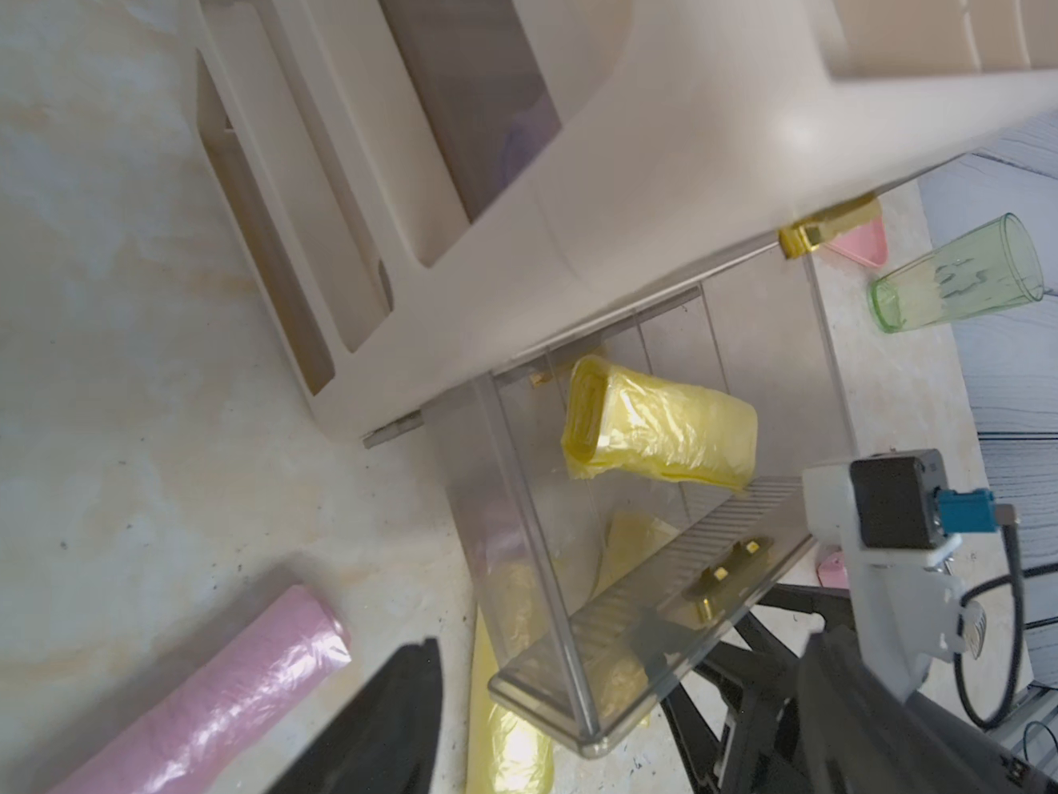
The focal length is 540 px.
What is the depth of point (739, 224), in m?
0.074
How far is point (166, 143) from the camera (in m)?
0.240
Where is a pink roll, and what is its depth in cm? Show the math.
Pixel: (164, 760)
Edges: (171, 694), (229, 762)
Size in pixels = sqrt((229 - 171)**2 + (762 - 694)**2) = 89 px
Physical size ~ 3.0 cm
Distance from the camera = focal length * physical size / size in pixels = 540 * 3.0 / 89 = 18.2 cm
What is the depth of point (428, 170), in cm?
12.4
